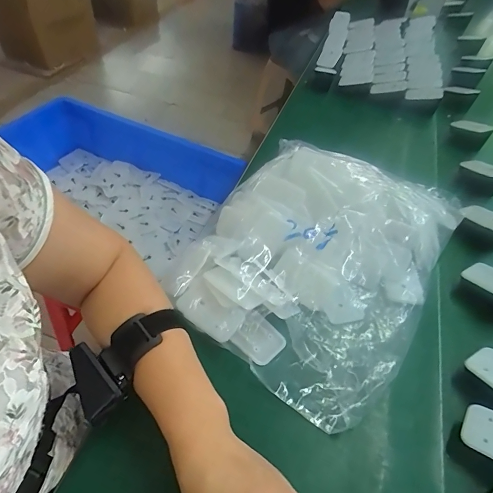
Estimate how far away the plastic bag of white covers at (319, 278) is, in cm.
42.1
